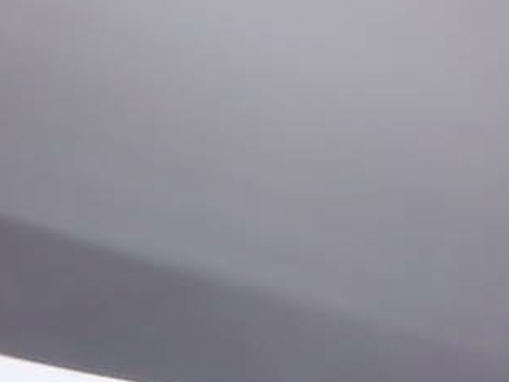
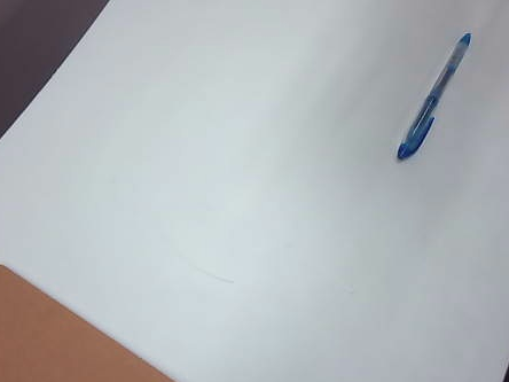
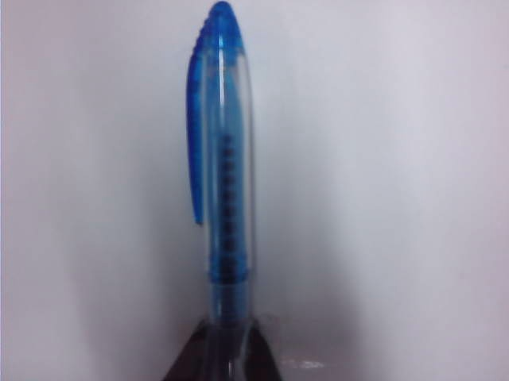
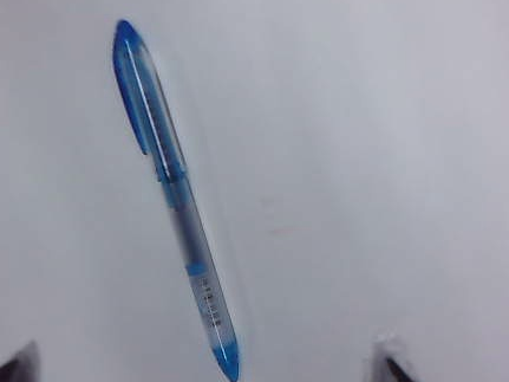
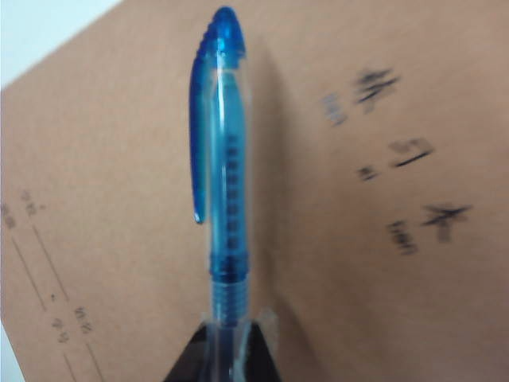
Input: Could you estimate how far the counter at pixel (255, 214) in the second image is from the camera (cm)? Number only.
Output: 41.7
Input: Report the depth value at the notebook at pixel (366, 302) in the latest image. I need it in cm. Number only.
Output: 11.8
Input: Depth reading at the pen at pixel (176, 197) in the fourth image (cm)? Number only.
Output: 22.0
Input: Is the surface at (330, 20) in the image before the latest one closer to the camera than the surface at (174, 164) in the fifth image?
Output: No
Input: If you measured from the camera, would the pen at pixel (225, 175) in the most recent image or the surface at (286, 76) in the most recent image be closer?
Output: pen at pixel (225, 175) in the most recent image
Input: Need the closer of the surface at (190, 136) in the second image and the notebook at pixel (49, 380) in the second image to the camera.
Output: notebook at pixel (49, 380) in the second image
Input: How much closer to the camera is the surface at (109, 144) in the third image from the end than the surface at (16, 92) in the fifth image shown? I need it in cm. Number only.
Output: 5.6
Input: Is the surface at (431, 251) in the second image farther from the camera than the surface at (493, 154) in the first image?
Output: No
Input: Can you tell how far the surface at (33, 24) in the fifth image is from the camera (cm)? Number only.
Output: 15.0
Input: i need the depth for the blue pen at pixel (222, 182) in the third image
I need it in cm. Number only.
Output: 9.3
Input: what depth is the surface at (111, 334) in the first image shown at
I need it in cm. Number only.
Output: 102.1
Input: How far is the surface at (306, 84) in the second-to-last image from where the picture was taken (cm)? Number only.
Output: 22.1
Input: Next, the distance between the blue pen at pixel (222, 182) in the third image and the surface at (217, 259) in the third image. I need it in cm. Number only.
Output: 2.0
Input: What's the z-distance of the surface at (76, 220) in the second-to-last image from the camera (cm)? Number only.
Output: 23.0
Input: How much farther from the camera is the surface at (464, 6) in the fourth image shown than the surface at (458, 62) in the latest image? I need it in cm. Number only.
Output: 10.7
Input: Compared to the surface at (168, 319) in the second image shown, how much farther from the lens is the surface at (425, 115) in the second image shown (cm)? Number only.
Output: 6.6
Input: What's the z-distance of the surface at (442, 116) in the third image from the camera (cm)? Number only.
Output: 9.4
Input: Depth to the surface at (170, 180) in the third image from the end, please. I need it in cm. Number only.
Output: 9.7
